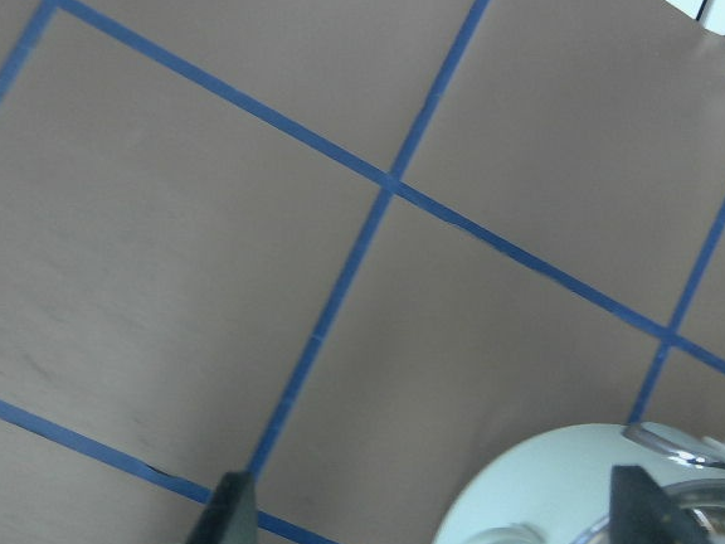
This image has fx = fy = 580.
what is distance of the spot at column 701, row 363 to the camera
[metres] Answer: 0.45 meters
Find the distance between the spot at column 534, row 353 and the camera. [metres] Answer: 0.42 meters
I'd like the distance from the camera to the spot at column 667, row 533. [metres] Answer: 0.11 meters
